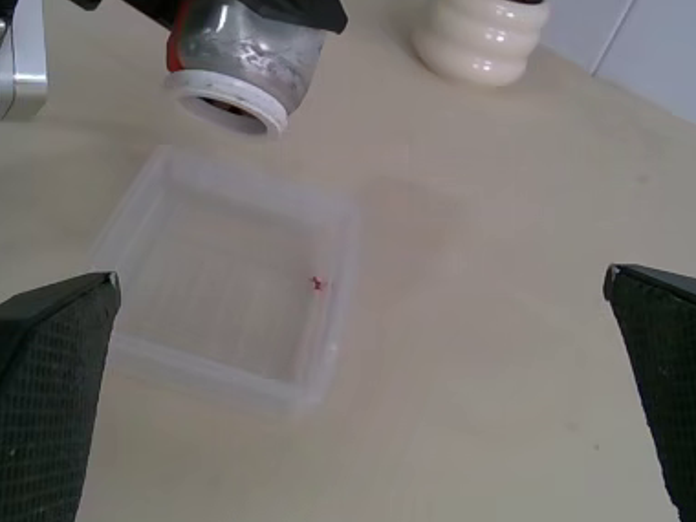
Estimate depth: the box at pixel x=224, y=281. I need it in inches. Answer in a sentence.
Answer: The range from the camera to the box at pixel x=224, y=281 is 13.5 in.
depth from camera for the surface at x=213, y=253
I need it in inches. Answer in a sentence.
Answer: The camera is separated from the surface at x=213, y=253 by 13.9 in.
As seen in the photo, which lies farther from the camera: the surface at x=68, y=414 or the surface at x=303, y=359? Answer in a sentence.
Answer: Between the surface at x=68, y=414 and the surface at x=303, y=359, the more distant from the lens is the surface at x=303, y=359.
Are the camera and the surface at x=206, y=323 separated by more than 5 in? Write 1 for yes and 0 for no.
Answer: 1
The surface at x=264, y=28 is it farther from camera than the surface at x=52, y=330? Write 1 for yes and 0 for no.
Answer: 1
depth of the surface at x=50, y=389
I need it in inches. Answer in a sentence.
Answer: The distance from the camera to the surface at x=50, y=389 is 3.0 in.
